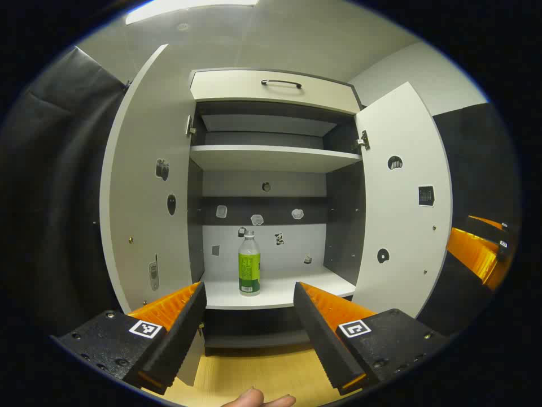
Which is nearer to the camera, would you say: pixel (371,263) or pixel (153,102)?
Closer: pixel (153,102)

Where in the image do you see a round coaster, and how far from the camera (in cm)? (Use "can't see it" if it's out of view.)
can't see it

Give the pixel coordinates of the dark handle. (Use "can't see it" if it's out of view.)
(280,81)

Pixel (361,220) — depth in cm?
The camera is 46.9cm from pixel (361,220).

